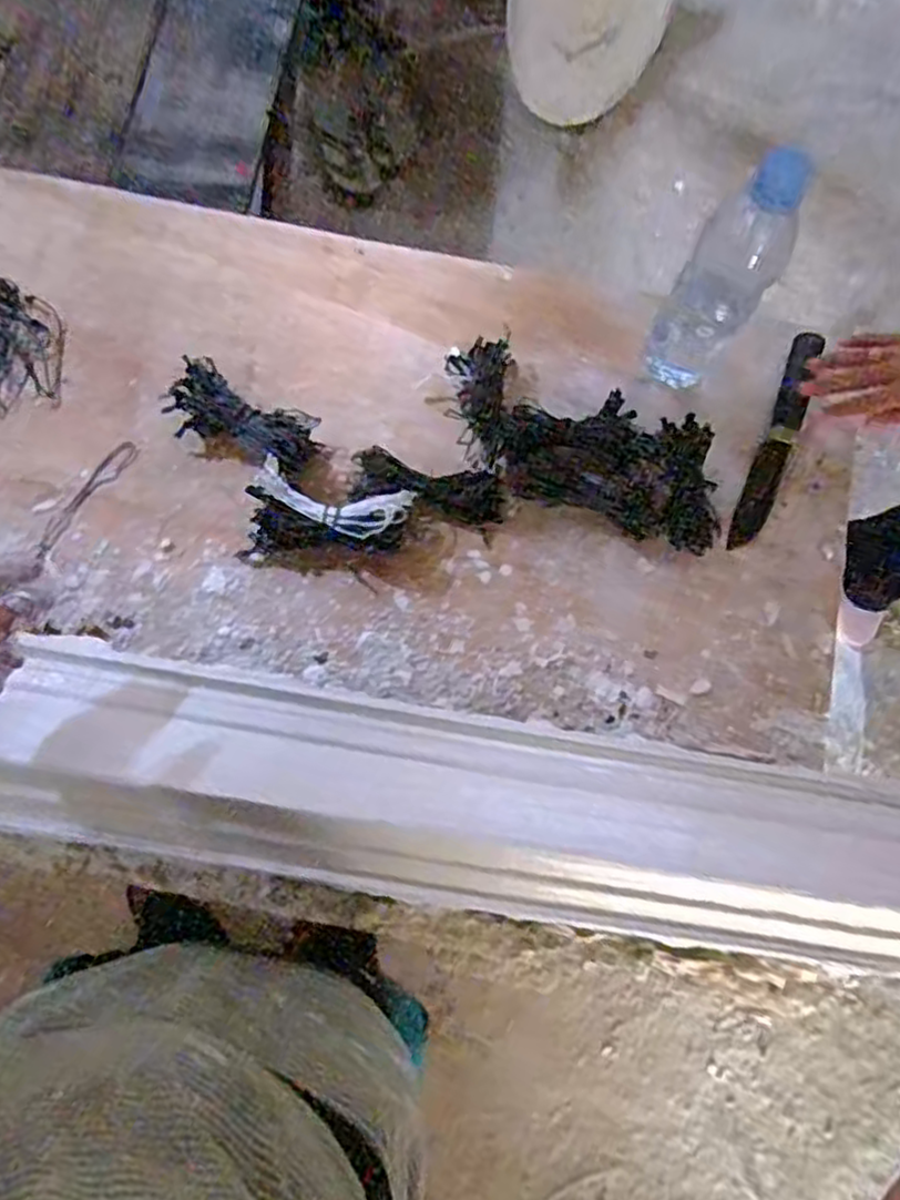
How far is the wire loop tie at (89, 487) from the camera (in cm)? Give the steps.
Edge pixels: (133, 443), (35, 552)
True span ≈ 12.9 cm
Span in pixels = √((133 − 35)² + (552 − 443)²) = 147 px
Focal length ≈ 770 px
Depth = focal length × true span / span in pixels = 770 × 12.9 / 147 = 67.6 cm
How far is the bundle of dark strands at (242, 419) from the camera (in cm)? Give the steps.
Edge pixels: (169, 386), (319, 454)
True span ≈ 13.9 cm
Span in pixels = √((319 − 169)² + (454 − 386)²) = 165 px
Depth = focal length × true span / span in pixels = 770 × 13.9 / 165 = 64.9 cm
